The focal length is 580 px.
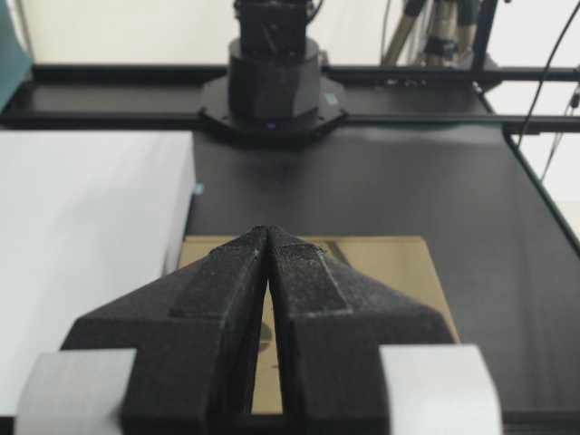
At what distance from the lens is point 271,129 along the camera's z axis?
2.135 feet

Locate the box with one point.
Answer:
(399, 272)

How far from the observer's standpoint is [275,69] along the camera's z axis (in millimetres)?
608
